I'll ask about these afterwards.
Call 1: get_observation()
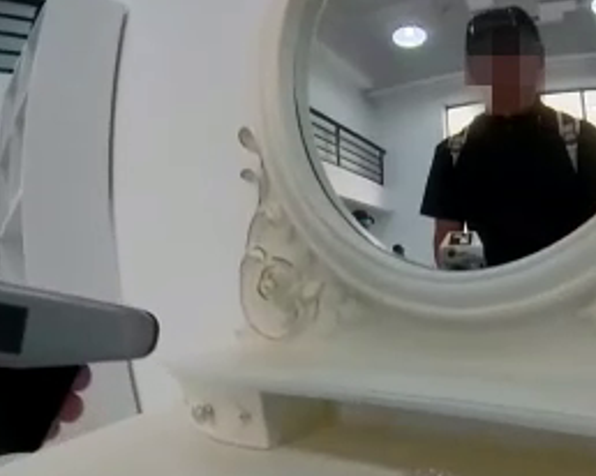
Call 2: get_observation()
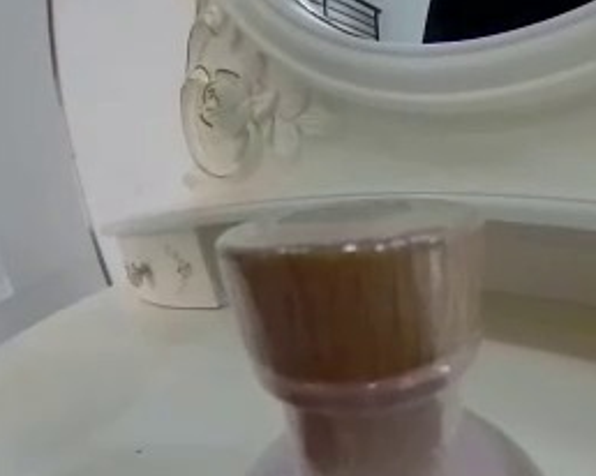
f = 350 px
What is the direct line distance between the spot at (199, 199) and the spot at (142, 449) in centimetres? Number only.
34.3
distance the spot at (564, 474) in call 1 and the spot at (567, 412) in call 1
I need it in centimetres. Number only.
10.6
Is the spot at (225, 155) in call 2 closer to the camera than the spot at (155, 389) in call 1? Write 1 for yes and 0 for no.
1
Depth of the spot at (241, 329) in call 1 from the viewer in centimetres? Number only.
52.9
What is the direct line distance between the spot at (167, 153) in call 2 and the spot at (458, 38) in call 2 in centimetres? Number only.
38.8
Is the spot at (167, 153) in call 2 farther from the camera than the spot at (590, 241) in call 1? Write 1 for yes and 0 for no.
1
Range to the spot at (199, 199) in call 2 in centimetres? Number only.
46.3
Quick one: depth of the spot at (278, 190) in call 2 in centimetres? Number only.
38.0
